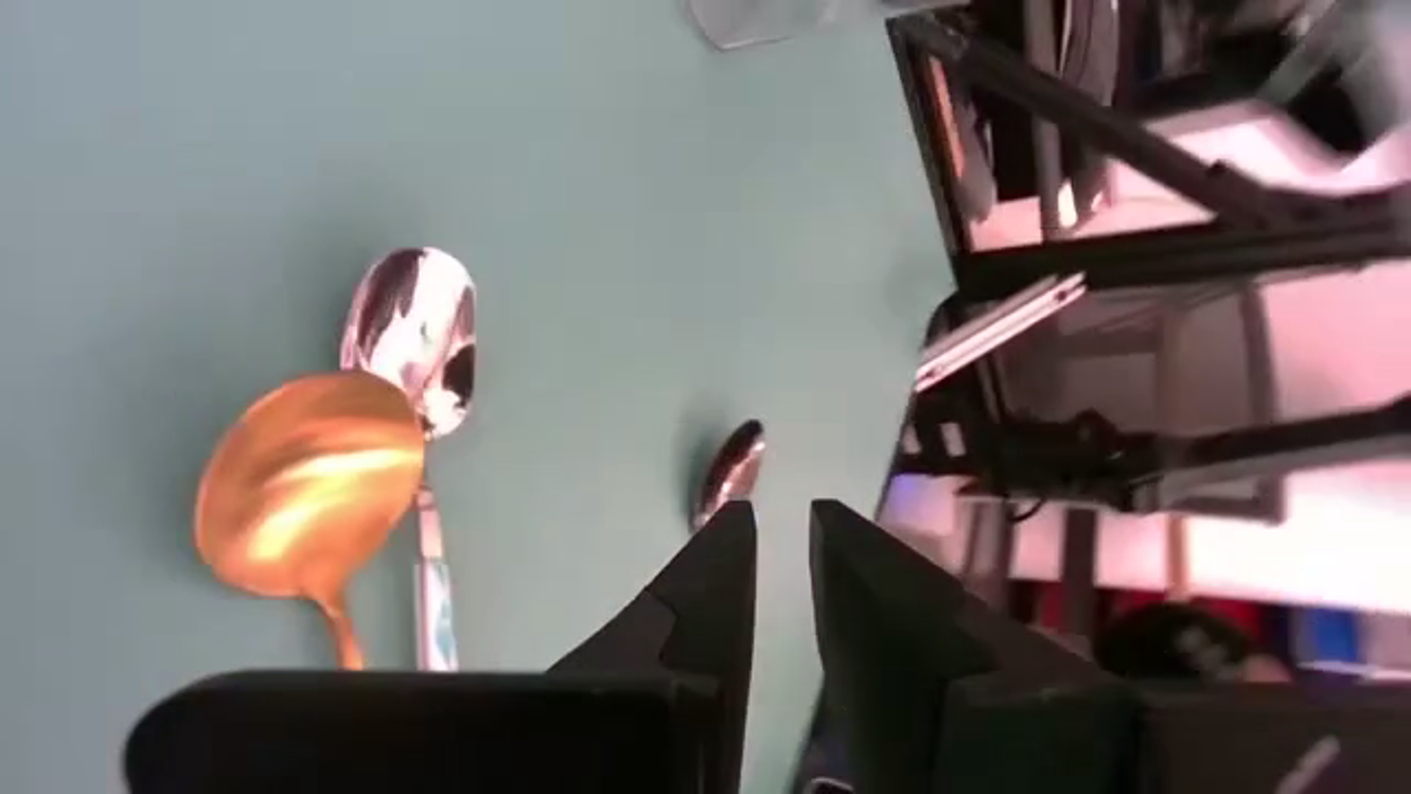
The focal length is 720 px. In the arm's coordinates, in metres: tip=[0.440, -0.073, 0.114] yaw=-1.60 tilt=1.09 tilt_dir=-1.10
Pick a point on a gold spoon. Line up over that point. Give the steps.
Gold spoon: at (305, 477)
Going straight down, the gripper lands at: (394, 512)
Error right in the image ≈ -0.022 m
Error up in the image ≈ 0.008 m
Image right, in the arm's axes = (cos(yaw), sin(yaw)) = (cos(-1.60), sin(-1.60)) = (-0.029, -1.000)
Image up, in the arm's axes = (-sin(yaw), cos(yaw)) = (1.000, -0.029)
Move = error right × image right + error up × image up = -0.022 × (-0.029, -1.000) + 0.008 × (1.000, -0.029) = (0.009, 0.022) m
Target = tip + move = (0.440, -0.073) + (0.009, 0.022) = (0.449, -0.051) m
Length of the move = √(0.009² + 0.022²) = 0.024 m
Lined up before moving (within 0.02 m)? 0.024 ≥ 0.02, so no
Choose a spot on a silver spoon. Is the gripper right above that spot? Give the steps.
Silver spoon: at (415, 334)
Going straight down, the gripper lands at: (394, 512)
Error right in the image ≈ 0.005 m
Error up in the image ≈ 0.041 m
Image right, in the arm's axes = (cos(yaw), sin(yaw)) = (cos(-1.60), sin(-1.60)) = (-0.029, -1.000)
Image up, in the arm's axes = (-sin(yaw), cos(yaw)) = (1.000, -0.029)
Move = error right × image right + error up × image up = 0.005 × (-0.029, -1.000) + 0.041 × (1.000, -0.029) = (0.041, -0.006) m
Target = tip + move = (0.440, -0.073) + (0.041, -0.006) = (0.481, -0.079) m
Length of the move = √(0.041² + (-0.006)²) = 0.041 m
Lined up (within 0.02 m)? 0.041 ≥ 0.02, so no
